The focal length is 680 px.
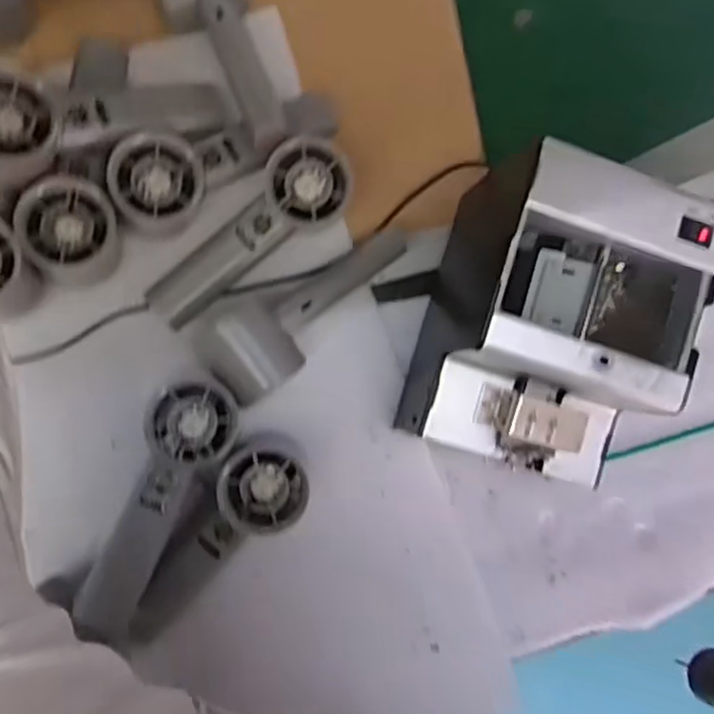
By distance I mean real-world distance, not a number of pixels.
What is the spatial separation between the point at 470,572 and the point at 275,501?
0.156m

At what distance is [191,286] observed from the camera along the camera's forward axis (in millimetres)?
456

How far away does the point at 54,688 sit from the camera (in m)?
0.217

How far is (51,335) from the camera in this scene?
44.6 centimetres

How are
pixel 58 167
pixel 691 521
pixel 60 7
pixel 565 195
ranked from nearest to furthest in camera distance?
1. pixel 565 195
2. pixel 58 167
3. pixel 60 7
4. pixel 691 521

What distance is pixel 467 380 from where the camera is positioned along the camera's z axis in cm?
43.3

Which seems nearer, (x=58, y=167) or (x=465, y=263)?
(x=58, y=167)

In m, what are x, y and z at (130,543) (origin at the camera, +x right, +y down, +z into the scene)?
(-0.139, 0.115, 0.421)

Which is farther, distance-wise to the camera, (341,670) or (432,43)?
(432,43)

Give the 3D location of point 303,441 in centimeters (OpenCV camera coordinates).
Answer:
(-3.8, 6.1, 49.3)

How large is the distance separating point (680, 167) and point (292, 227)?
24.9cm

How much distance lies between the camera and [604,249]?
399mm

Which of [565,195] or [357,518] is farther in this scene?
[357,518]

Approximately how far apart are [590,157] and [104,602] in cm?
38.3

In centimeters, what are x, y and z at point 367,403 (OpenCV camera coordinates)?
(0.8, 3.4, 49.4)

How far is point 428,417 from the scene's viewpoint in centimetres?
42.9

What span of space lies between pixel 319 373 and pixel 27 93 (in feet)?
0.827

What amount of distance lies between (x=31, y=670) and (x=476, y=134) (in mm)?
444

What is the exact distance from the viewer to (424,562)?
0.485 meters

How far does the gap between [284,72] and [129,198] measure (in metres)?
0.152

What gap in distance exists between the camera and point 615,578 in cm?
52.7

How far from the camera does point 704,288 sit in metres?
0.394

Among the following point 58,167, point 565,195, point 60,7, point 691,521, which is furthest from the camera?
point 691,521
